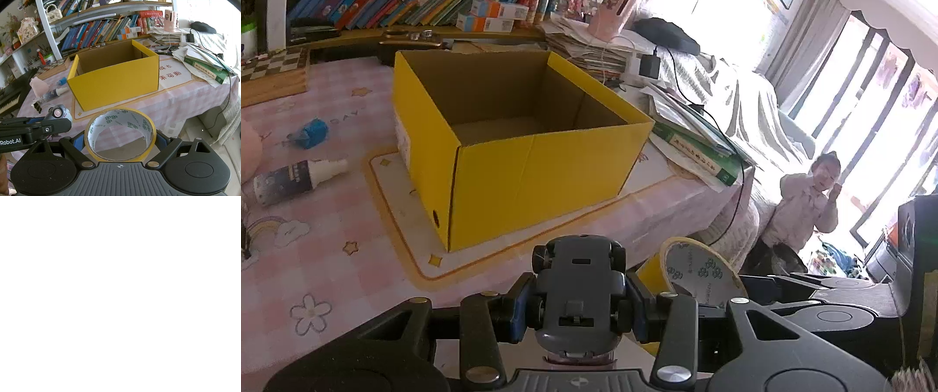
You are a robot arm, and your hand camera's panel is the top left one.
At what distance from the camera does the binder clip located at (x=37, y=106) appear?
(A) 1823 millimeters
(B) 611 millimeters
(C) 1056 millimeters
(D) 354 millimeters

D

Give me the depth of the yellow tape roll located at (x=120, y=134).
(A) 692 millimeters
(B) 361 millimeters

B

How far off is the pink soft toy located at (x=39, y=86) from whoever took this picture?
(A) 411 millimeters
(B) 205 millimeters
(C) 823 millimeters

A

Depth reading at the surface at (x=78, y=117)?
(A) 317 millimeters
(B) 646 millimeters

A

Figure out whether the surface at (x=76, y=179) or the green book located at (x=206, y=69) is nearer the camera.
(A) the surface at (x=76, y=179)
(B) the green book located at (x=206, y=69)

A

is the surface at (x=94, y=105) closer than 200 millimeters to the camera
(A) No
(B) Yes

A

